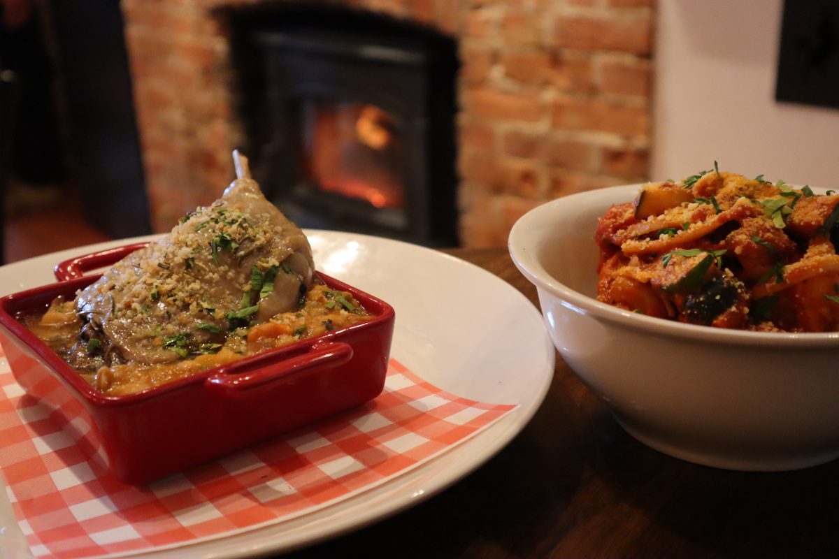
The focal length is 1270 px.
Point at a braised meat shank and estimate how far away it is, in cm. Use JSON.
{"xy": [196, 284], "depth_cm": 50.2}
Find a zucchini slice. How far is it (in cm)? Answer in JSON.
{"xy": [660, 198], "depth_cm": 50.0}
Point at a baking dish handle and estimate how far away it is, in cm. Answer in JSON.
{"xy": [280, 367], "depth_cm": 45.5}
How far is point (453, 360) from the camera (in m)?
0.55
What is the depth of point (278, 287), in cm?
51.1
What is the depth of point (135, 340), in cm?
48.6
